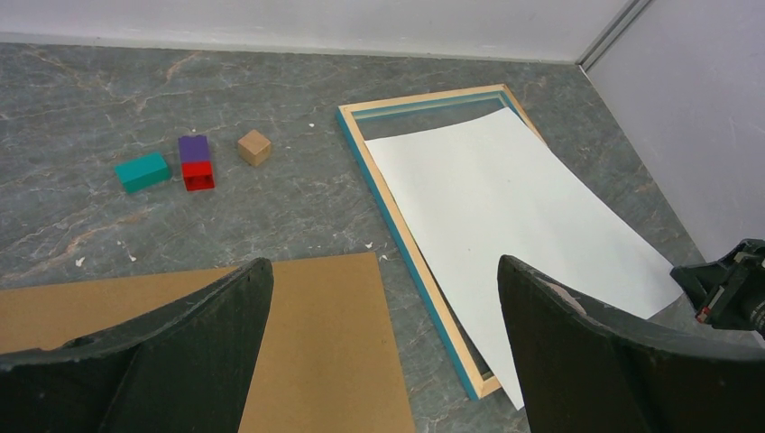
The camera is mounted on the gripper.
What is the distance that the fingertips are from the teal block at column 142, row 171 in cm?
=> roughly 41.0 cm
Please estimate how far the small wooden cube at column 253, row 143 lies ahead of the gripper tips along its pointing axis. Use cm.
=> roughly 30.7 cm
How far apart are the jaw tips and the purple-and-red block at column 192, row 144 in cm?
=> roughly 40.9 cm
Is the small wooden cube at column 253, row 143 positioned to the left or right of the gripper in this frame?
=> left
